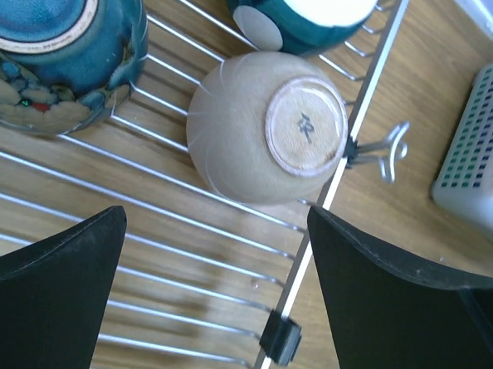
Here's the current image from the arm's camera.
[request] Along the approach vector, what's the offset from the TCP to the blue-patterned bowl located at [298, 12] (cm)?
[reply] 12.8 cm
[request] How far left or right of the fingertips is the blue-patterned bowl located at [298, 12] (cm)?
[reply] 5.0 cm to the right
